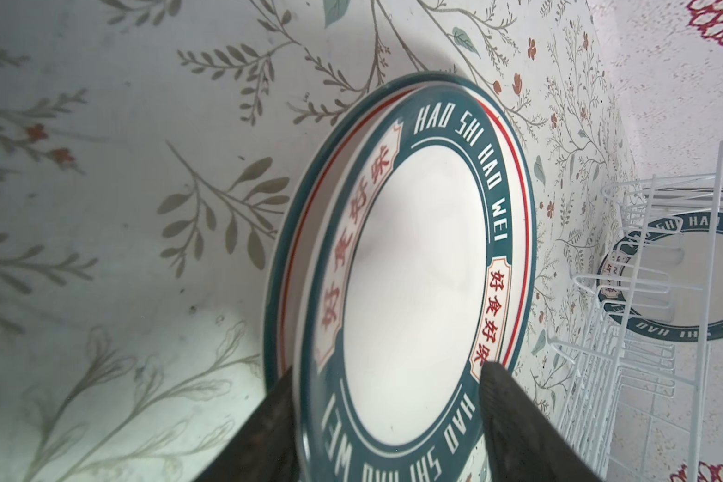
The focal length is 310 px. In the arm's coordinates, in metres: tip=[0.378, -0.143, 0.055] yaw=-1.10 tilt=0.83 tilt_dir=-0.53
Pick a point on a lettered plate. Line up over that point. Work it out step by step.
Lettered plate: pixel (411, 272)
Spot straight below the gripper: (332, 340)
Offset right in the image ~ 0.047 m
Offset up in the image ~ 0.015 m
Image right, in the arm's axes = (cos(yaw), sin(yaw)) = (cos(-1.10), sin(-1.10)) = (0.454, -0.891)
Image up, in the arm's axes = (-sin(yaw), cos(yaw)) = (0.891, 0.454)
Move = offset right * image right + offset up * image up = 0.047 * (0.454, -0.891) + 0.015 * (0.891, 0.454) = (0.035, -0.035) m
Goal = tip + move = (0.378, -0.143) + (0.035, -0.035) = (0.413, -0.178) m
Distance to move = sqrt(0.035**2 + (-0.035)**2) = 0.049 m
Lined up before the move (within 0.02 m)? 0.049 >= 0.02, so no
